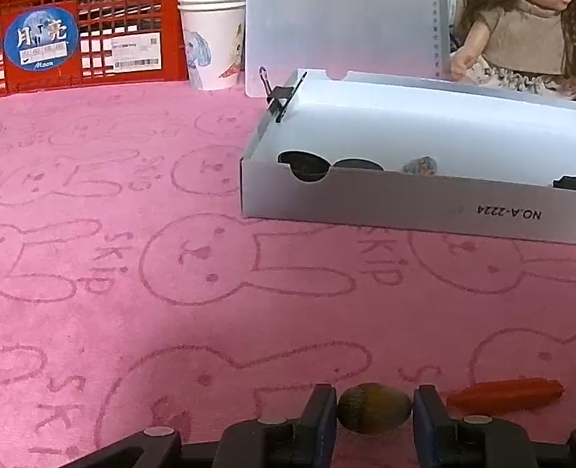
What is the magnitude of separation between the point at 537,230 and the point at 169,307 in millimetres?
200

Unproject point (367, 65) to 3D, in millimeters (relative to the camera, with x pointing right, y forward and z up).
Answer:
(82, 544, 185)

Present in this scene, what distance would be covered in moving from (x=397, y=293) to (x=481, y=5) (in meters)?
0.427

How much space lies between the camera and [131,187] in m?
0.331

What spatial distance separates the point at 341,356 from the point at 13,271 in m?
0.179

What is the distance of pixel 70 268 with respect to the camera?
254 mm

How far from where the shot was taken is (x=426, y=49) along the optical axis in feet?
1.771

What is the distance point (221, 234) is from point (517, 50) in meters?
0.427

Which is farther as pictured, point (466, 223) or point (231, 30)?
point (231, 30)

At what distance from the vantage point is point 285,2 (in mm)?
517

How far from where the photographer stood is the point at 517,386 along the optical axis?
6.80 inches

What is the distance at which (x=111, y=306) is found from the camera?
228 mm

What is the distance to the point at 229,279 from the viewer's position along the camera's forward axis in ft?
0.802

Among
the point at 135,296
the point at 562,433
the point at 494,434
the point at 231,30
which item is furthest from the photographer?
the point at 231,30

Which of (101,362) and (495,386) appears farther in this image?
(101,362)

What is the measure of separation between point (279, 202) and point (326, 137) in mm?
129

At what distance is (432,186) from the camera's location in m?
0.266

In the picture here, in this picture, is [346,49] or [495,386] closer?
[495,386]

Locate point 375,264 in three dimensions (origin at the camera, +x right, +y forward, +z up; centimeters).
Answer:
(4.3, 25.4, -1.5)

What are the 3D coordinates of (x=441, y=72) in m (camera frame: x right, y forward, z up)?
(0.161, 0.531, 0.179)

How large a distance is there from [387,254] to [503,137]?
0.731 feet

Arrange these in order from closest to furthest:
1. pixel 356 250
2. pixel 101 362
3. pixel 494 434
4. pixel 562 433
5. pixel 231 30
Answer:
pixel 494 434, pixel 562 433, pixel 101 362, pixel 356 250, pixel 231 30

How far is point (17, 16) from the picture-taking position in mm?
534
